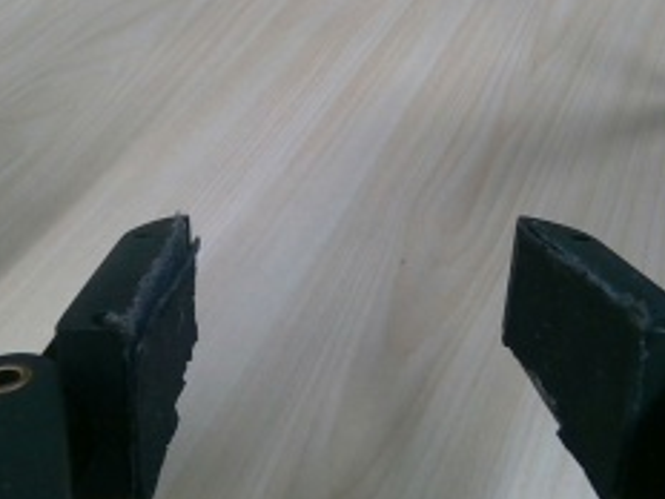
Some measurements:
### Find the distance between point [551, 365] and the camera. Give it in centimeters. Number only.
9.2

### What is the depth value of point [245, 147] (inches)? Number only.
9.2

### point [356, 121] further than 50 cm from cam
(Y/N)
N

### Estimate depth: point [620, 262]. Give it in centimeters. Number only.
8.6

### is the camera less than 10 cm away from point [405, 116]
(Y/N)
N

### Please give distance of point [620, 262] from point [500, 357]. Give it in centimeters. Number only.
10.2

